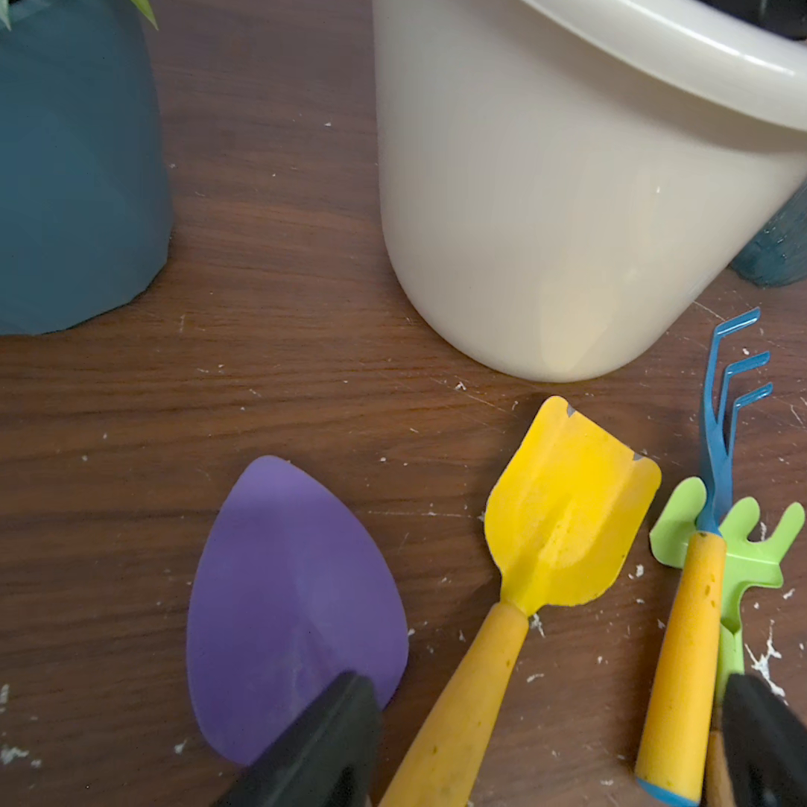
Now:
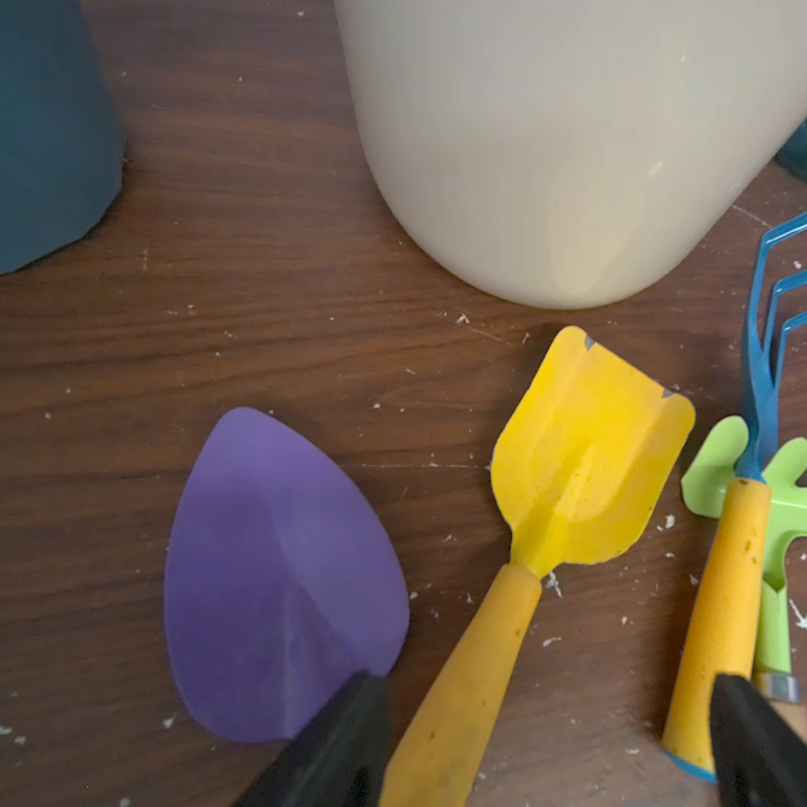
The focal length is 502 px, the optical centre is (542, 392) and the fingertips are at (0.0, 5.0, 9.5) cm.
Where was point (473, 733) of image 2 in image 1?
[469, 751]
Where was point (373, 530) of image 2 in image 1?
[379, 570]
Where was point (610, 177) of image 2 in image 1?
[597, 281]
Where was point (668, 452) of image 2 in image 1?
[637, 508]
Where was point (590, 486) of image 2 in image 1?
[570, 536]
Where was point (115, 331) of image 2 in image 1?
[152, 385]
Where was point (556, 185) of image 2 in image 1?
[554, 284]
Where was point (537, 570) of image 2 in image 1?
[525, 608]
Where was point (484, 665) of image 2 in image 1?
[479, 691]
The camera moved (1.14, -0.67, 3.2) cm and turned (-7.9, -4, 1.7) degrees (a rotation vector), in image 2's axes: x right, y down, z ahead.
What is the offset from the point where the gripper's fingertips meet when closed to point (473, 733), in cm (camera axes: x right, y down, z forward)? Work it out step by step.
In image 1: (469, 751)
Lens distortion: small
With the camera's turn undone = (469, 751) rotated by (7.9, 4, -1.7) degrees = (518, 655)
Parallax in y = 655 - 733 = -78 px
Pixels from centre = 655 - 392 = 263 px
Depth = (focal length × move down - pixels from centre × move ahead) / parallax = (502 × (-0.67) - 263 × 3.2) / (-78) = (-336.34 - 841.6) / (-78) = -1177.94 / (-78) = 15.1 cm
Right of the camera ≈ -2.1 cm
Down from the camera ≈ 9.6 cm
Offset = (right, down, depth) - fingertips = (-2.1, 9.6, 15.1) - (0.0, 5.0, 9.5) = (-2.1, 4.6, 5.6) cm
If I closed now, would that point be between the fingertips? no
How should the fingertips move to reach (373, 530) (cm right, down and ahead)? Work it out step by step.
In image 1: (379, 570)
Lens distortion: small
With the camera's turn undone = (379, 570) rotated by (7.9, 4, -1.7) degrees = (426, 497)
Parallax in x = 426 - 373 = 53 px
Pixels from centre = 426 - 542 = -116 px
Depth = (focal length × move right - pixels from centre × move ahead) / parallax = (502 × 1.14 - (-116) × 3.2) / 53 = (572.28 - (-371.2)) / 53 = 943.48 / 53 = 17.8 cm
Right of the camera ≈ -6.0 cm
Down from the camera ≈ 4.6 cm
Offset = (right, down, depth) - fingertips = (-6.0, 4.6, 17.8) - (0.0, 5.0, 9.5) = (-6.0, -0.4, 8.3) cm
If I closed now, would that point be between the fingertips? no
